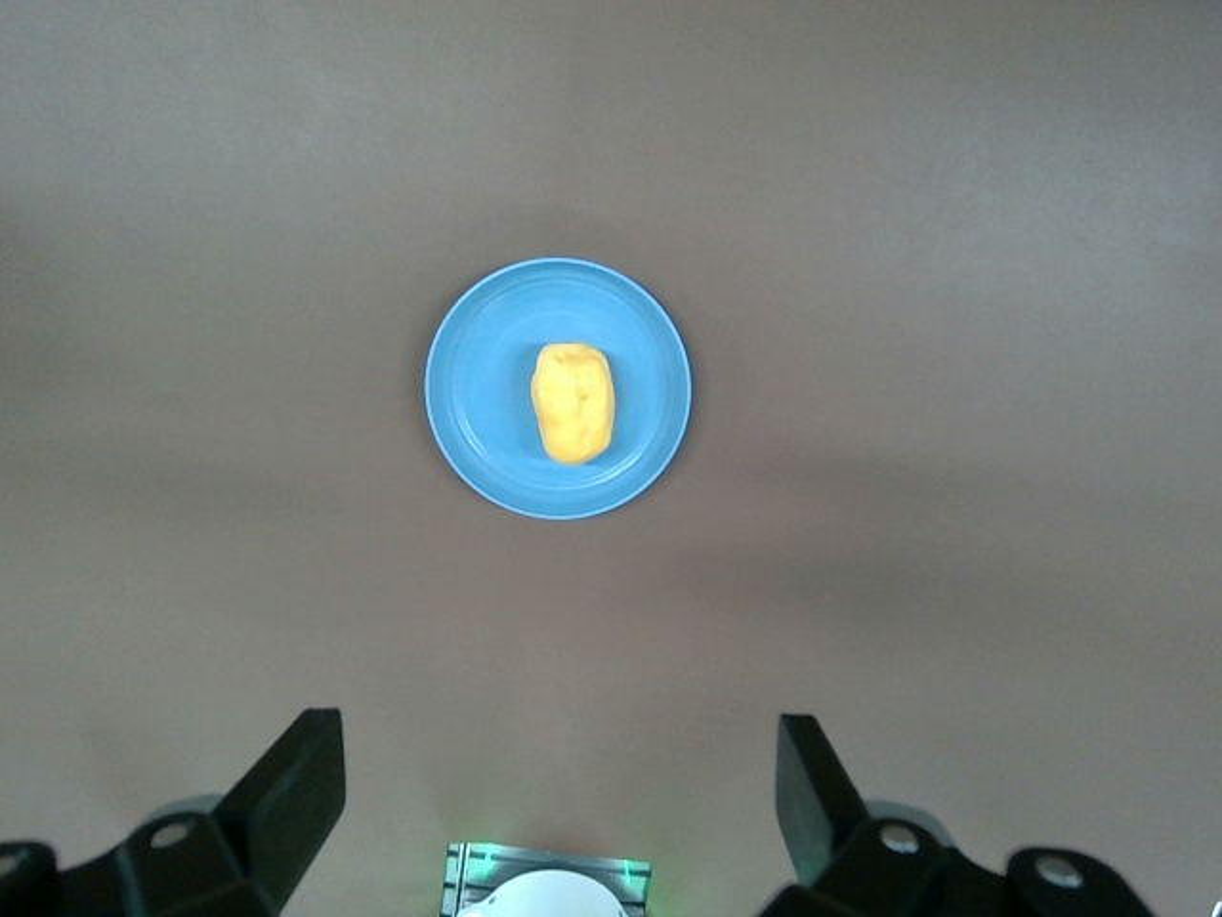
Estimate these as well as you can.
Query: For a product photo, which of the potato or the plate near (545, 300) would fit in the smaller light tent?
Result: the potato
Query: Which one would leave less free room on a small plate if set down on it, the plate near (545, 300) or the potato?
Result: the plate
